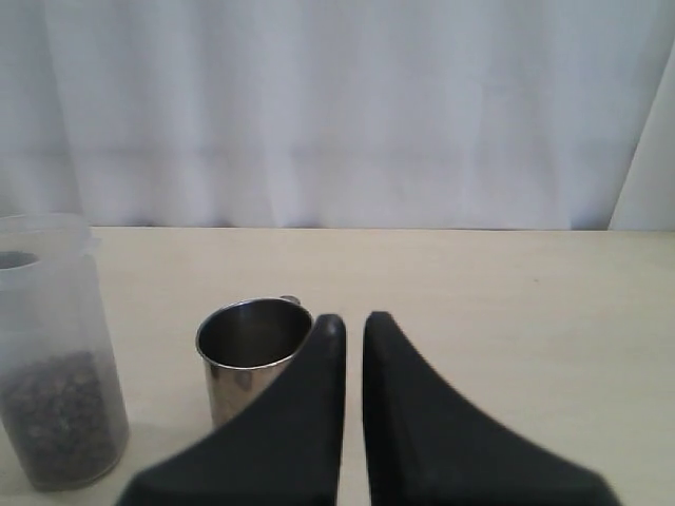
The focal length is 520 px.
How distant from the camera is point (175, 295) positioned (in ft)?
1.955

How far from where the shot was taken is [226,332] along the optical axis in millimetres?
395

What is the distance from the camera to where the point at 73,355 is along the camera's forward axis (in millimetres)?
324

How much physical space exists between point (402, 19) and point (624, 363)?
44.8cm

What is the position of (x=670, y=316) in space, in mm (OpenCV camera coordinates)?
(351, 89, 553)

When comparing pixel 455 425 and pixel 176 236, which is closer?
pixel 455 425

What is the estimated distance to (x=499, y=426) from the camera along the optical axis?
0.071 m

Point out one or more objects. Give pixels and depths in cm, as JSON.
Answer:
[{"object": "empty mug", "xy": [244, 346], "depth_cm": 40.9}, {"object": "container", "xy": [54, 358], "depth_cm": 31.5}]

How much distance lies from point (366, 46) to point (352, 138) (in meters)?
0.119

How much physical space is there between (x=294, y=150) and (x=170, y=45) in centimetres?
20.3

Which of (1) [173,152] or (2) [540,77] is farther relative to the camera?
(1) [173,152]

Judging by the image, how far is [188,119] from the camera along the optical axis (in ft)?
2.316

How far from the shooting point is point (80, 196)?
0.769 metres

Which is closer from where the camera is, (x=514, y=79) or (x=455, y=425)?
(x=455, y=425)

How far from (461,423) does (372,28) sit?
2.075 feet

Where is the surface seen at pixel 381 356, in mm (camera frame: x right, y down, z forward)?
(8, 22, 94)

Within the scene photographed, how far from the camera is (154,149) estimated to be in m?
0.728

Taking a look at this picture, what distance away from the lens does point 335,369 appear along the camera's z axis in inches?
3.53
